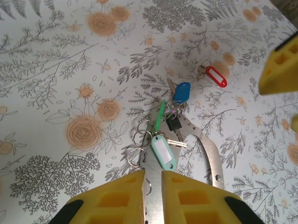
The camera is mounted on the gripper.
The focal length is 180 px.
Where does the red-tagged key located at (215, 75) sit, left or right, with respect to the gripper? right
Test item: indicate whether the black-headed key located at (173, 123) is located left or right of the gripper. right
Teleop check — nudging the hand 400 mm forward, would it still be short of the black-headed key located at (173, 123)? Answer yes or no. no
